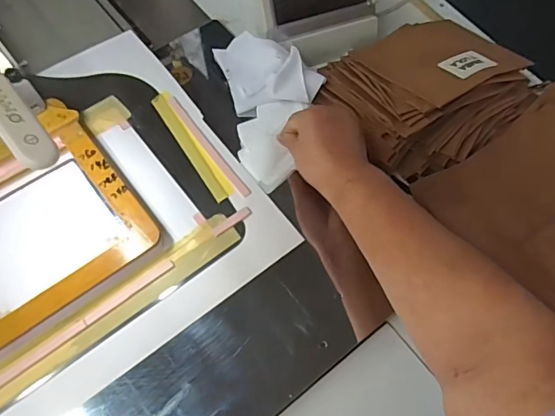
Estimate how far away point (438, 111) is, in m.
0.514
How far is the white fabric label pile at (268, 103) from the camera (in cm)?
54.4
